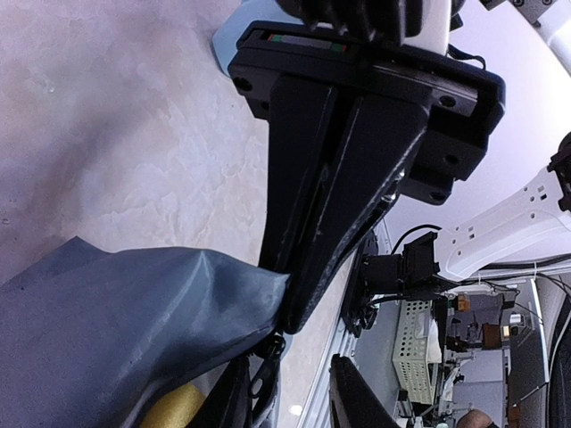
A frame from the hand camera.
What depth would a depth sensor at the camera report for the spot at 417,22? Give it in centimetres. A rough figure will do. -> 5cm
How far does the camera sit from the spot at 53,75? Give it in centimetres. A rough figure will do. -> 12cm
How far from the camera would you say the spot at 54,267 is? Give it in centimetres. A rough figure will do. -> 11cm
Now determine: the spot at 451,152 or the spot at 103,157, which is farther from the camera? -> the spot at 103,157
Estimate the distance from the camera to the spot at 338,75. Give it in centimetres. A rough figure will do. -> 9cm
